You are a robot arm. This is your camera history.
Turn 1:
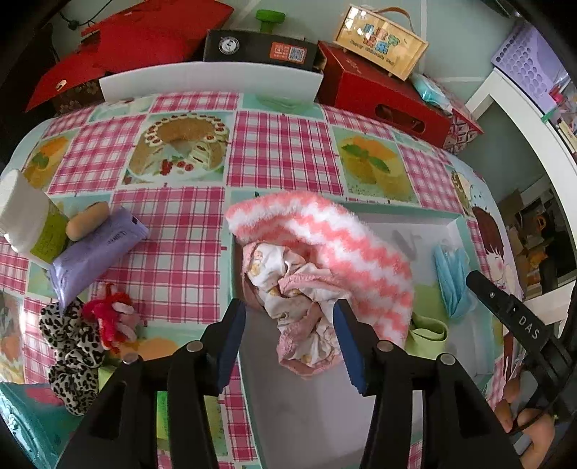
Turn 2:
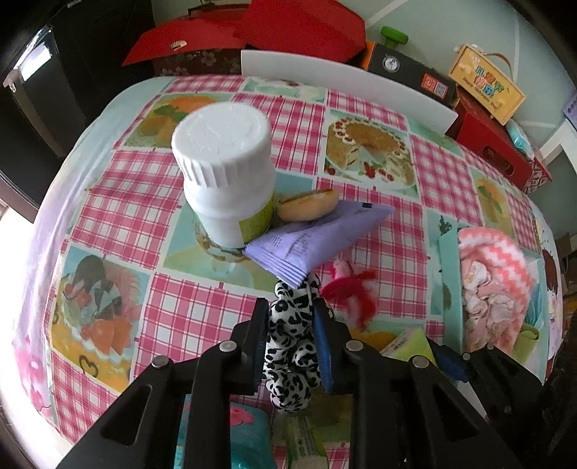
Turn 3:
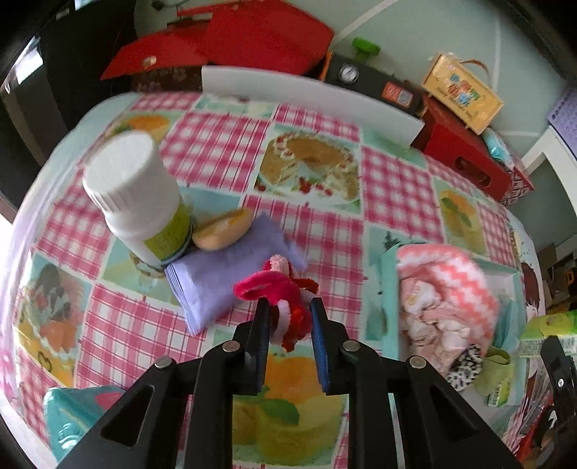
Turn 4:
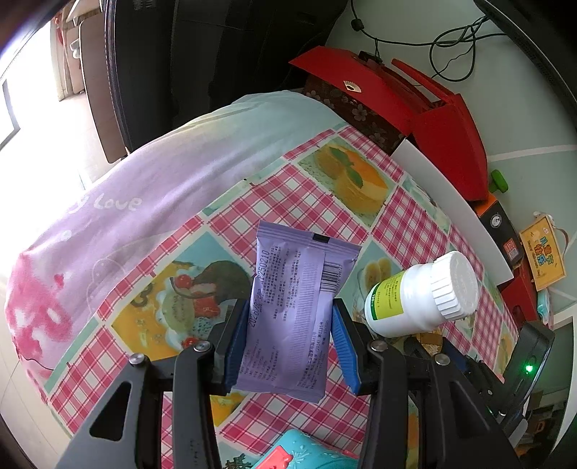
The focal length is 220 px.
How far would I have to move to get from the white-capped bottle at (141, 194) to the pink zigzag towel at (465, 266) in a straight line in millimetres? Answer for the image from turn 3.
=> approx. 237 millimetres
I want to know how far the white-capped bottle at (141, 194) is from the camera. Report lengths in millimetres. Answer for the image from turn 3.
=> approx. 99 millimetres
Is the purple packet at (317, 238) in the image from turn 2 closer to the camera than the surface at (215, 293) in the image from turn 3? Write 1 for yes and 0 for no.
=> 1
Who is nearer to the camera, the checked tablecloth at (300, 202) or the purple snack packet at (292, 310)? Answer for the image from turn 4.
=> the purple snack packet
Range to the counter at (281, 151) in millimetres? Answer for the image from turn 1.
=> approx. 234 millimetres
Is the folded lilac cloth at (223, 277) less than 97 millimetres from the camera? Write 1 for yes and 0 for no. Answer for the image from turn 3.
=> 0
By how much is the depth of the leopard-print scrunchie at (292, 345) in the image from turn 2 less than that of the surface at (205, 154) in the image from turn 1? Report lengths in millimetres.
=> 91 millimetres
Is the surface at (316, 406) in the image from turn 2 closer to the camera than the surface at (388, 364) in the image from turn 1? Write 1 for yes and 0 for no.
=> 0
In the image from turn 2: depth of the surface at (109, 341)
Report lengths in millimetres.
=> approx. 134 millimetres
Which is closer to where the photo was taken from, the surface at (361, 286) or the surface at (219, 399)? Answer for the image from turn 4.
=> the surface at (219, 399)
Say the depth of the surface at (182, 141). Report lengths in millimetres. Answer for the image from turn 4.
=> approx. 215 millimetres
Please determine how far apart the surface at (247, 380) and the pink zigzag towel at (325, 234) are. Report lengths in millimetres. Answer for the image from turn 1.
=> approx. 119 millimetres
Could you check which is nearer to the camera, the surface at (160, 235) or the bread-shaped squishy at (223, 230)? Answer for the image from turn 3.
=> the surface at (160, 235)
